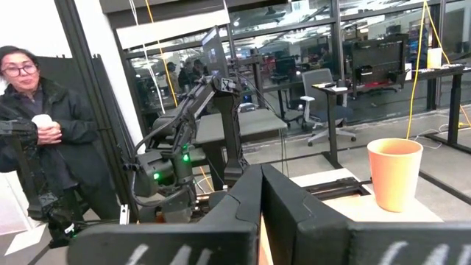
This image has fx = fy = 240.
<question>from the fingertips, is the peach tumbler at pixel column 398, row 173 under 20 cm away
(Y/N)</question>
<answer>N.</answer>
